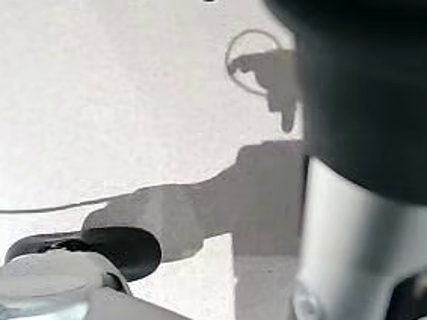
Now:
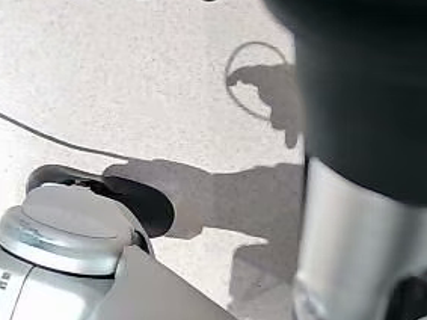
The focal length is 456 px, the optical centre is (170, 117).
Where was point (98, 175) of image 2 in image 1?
[76, 232]
